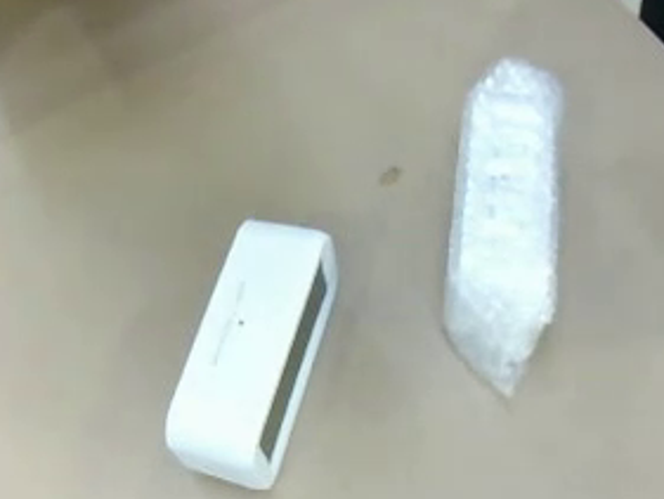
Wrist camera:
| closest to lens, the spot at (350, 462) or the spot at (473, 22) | The spot at (350, 462) |
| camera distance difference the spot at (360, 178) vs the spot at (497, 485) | 102 mm |
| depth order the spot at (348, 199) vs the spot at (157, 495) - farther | The spot at (348, 199) |
